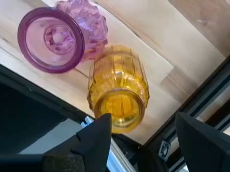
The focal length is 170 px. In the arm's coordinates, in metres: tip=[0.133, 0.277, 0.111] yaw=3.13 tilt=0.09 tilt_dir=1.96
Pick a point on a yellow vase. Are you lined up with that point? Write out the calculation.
Yellow vase: pixel (117, 86)
Where the gripper would land: (141, 104)
Offset right in the picture ≈ -0.018 m
Offset up in the picture ≈ 0.015 m
Picture right, in the arm's axes = (cos(yaw), sin(yaw)) = (cos(3.13), sin(3.13)) = (-1.000, 0.012)
Picture up, in the arm's axes = (-sin(yaw), cos(yaw)) = (-0.012, -1.000)
Move = offset right × picture right + offset up × picture up = -0.018 × (-1.000, 0.012) + 0.015 × (-0.012, -1.000) = (0.018, -0.015) m
Target = tip + move = (0.133, 0.277) + (0.018, -0.015) = (0.151, 0.262) m
Distance to move = √(0.018² + (-0.015)²) = 0.023 m
Lined up (within 0.02 m)? 0.023 ≥ 0.02, so no
